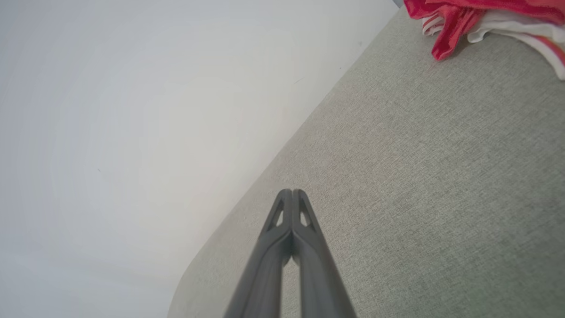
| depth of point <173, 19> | 43.0 centimeters. |
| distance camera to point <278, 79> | 51.6 centimeters. |
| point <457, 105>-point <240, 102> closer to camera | Point <457, 105>. |
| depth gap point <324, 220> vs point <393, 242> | 6.7 centimeters. |
